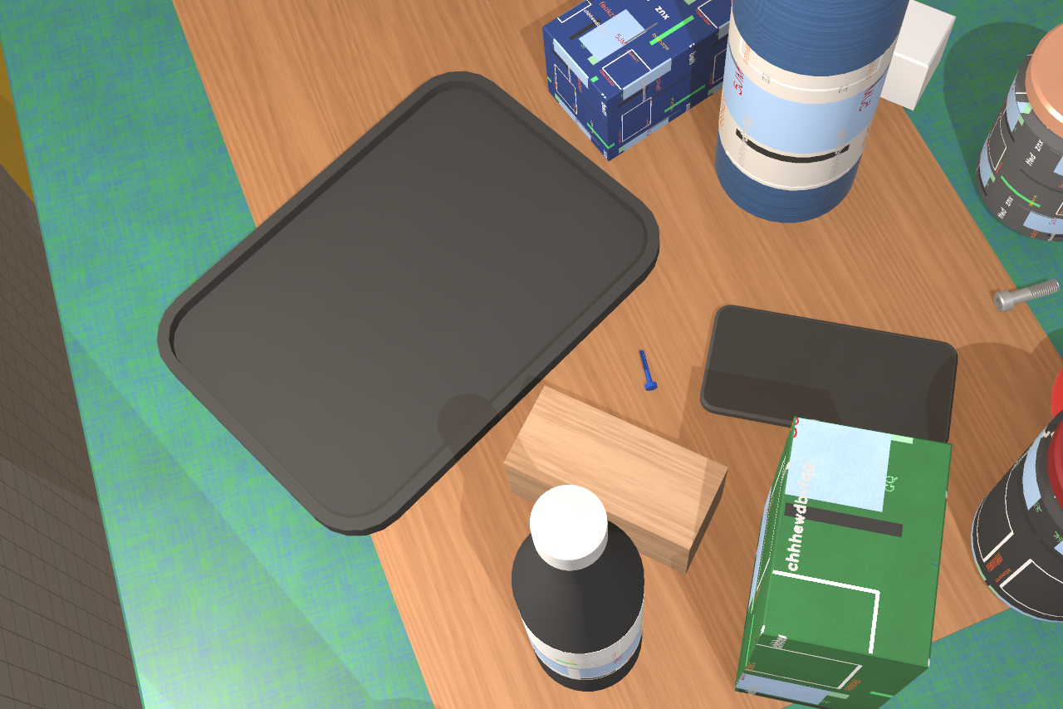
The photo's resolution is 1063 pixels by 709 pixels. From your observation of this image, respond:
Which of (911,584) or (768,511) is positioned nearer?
(911,584)

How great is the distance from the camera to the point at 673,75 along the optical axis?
795 millimetres

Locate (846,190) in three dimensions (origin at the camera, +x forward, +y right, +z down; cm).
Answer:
(80.3, 19.3, -10.0)

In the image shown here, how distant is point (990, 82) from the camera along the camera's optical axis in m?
0.840

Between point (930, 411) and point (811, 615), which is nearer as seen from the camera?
point (811, 615)

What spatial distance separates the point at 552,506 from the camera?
0.509m

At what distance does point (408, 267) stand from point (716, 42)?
0.761ft

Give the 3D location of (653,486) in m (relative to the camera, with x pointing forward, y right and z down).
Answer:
(0.692, 0.064, 0.069)

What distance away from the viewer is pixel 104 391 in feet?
2.622

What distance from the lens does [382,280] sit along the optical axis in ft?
2.654

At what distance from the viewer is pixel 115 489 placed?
77.4 cm

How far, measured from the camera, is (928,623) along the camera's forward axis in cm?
55.0

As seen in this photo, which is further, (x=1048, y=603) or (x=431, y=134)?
(x=431, y=134)

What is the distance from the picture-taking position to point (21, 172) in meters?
1.657

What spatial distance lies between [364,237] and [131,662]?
19.10 inches

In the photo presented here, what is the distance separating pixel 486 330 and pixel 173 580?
23.1 cm

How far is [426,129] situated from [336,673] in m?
0.347
